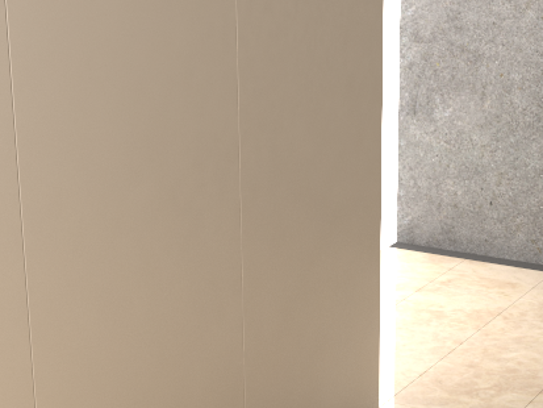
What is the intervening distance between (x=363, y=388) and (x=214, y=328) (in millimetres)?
945

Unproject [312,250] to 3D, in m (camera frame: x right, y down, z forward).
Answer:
(0.11, 0.13, 3.38)

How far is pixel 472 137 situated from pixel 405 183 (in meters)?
0.41

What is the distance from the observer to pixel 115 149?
2.55 meters

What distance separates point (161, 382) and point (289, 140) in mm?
780

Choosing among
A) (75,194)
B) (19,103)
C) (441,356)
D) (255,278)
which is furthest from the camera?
(441,356)

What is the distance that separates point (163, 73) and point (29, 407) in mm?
815

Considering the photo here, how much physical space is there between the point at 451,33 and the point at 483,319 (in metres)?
1.39

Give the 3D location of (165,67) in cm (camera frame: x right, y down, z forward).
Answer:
(-25, -31, 267)

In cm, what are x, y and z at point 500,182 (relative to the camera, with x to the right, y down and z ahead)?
(103, -10, 545)

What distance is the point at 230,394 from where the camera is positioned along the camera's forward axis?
3.10m

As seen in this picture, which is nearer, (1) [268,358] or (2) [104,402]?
(2) [104,402]

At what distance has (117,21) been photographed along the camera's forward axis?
251cm

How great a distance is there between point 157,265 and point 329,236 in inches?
33.0

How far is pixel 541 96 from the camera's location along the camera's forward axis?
526 centimetres

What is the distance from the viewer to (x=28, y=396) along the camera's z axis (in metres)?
2.41

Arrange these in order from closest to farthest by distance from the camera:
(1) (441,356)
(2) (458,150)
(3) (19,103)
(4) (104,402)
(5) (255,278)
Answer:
(3) (19,103), (4) (104,402), (5) (255,278), (1) (441,356), (2) (458,150)

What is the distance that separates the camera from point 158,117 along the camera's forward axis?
105 inches

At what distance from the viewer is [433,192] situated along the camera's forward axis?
564 centimetres

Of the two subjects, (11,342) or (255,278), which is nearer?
(11,342)

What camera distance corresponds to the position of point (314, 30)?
3.23 meters

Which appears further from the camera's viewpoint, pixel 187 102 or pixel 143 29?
pixel 187 102

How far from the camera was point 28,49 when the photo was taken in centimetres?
228
